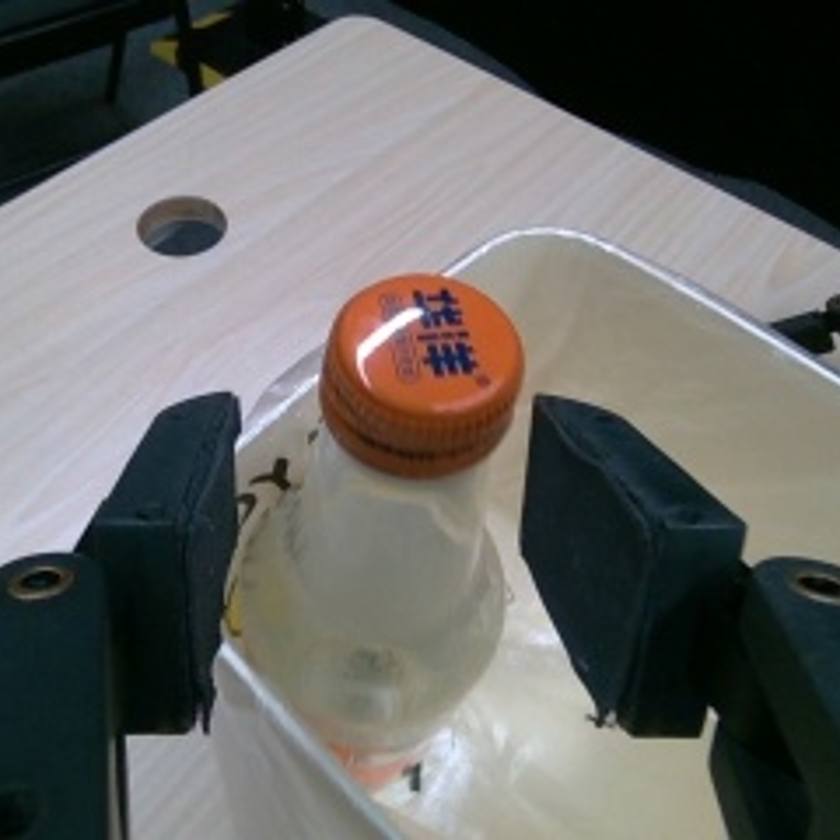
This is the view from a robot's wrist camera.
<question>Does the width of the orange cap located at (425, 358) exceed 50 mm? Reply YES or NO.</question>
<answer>NO.</answer>
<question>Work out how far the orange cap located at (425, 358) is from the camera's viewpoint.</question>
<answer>Approximately 85 mm.</answer>
